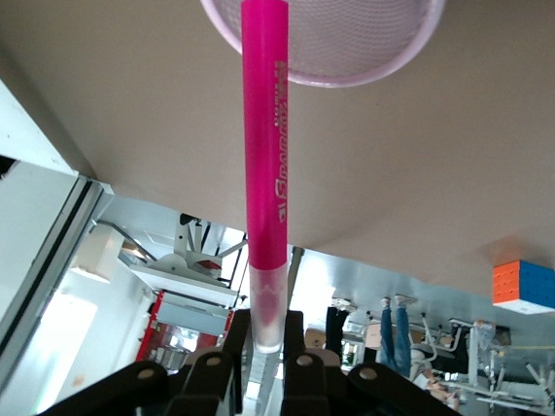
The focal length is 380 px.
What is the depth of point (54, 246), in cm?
68.3
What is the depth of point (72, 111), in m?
0.463
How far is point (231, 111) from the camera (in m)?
0.380
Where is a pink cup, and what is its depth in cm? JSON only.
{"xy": [366, 45], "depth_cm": 17.8}
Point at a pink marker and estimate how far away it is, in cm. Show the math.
Pixel: (266, 147)
Edge pixels: (245, 168), (287, 168)
Size in the image = 287 − 245 = 42 px
True size ≈ 1.4 cm
Depth = focal length × true size ÷ size in the image = 380 × 1.4 ÷ 42 = 12.7 cm
